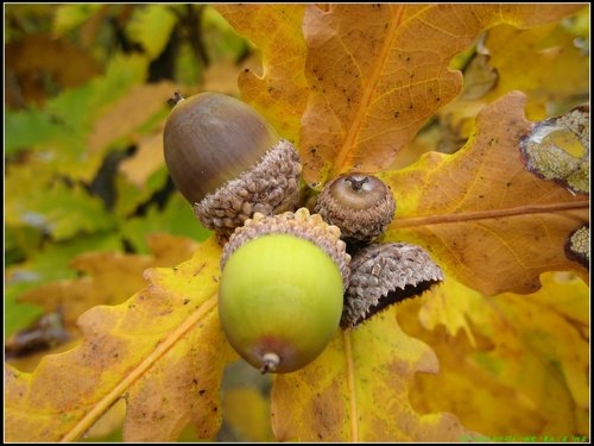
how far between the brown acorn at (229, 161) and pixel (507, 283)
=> 1.8 inches
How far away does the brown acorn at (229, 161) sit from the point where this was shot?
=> 5.8 inches
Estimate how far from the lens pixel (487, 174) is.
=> 6.1 inches
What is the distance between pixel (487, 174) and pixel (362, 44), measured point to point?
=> 1.1 inches
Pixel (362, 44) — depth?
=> 6.0 inches
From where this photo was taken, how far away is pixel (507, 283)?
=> 6.1 inches
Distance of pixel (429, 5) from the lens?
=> 5.9 inches
